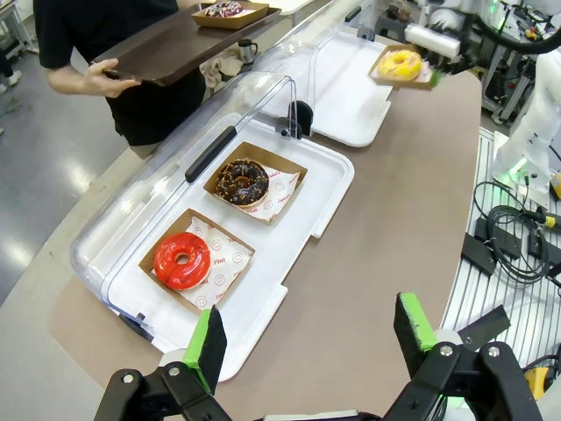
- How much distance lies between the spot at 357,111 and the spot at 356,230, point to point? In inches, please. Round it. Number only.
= 12
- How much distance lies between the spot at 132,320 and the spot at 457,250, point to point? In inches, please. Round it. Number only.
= 24
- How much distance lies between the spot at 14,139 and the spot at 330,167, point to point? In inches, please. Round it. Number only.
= 95
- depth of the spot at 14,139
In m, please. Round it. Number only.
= 1.77
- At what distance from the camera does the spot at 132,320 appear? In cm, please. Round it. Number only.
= 42
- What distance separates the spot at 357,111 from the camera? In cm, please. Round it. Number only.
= 72
